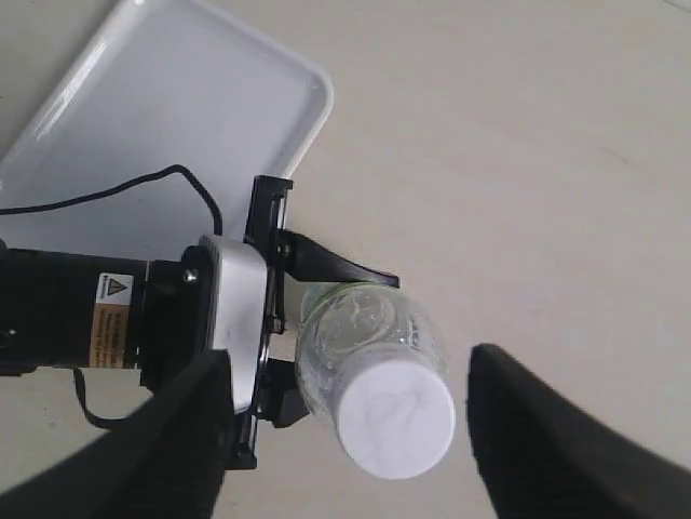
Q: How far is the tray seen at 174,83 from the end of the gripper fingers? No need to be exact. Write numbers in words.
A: Thirty-six centimetres.
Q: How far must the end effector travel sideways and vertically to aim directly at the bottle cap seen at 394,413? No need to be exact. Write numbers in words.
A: Right two centimetres, down four centimetres.
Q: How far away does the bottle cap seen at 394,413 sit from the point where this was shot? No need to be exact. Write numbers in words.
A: Seventeen centimetres.
